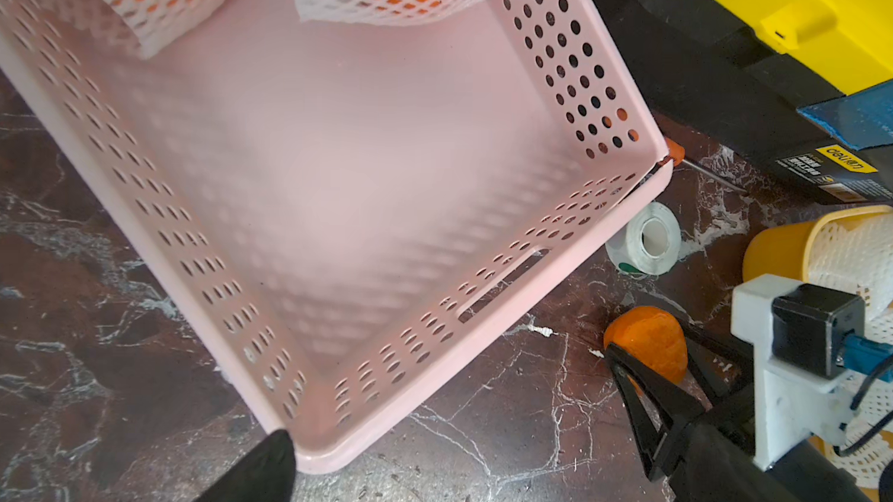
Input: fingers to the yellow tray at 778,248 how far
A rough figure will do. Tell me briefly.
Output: Around 35 cm to the yellow tray at 778,248.
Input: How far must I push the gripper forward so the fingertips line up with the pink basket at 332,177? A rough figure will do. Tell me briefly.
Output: The pink basket at 332,177 is 18 cm ahead.
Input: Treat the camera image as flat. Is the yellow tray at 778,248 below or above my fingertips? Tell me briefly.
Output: In the camera image, the yellow tray at 778,248 is above the fingertips.
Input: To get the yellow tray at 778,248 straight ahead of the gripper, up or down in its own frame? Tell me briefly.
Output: Move down.
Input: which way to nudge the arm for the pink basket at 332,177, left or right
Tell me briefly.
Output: Hmm, left.
